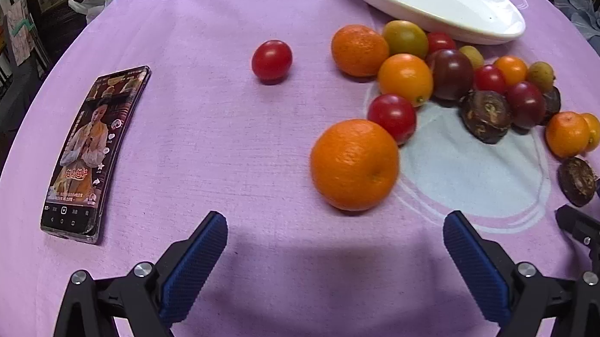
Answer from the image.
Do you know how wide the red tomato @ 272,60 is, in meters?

roughly 0.03 m

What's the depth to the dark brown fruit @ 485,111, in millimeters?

roughly 163 mm

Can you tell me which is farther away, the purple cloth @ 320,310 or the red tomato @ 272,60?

the red tomato

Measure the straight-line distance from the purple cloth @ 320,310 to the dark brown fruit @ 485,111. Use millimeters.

roughly 162 mm

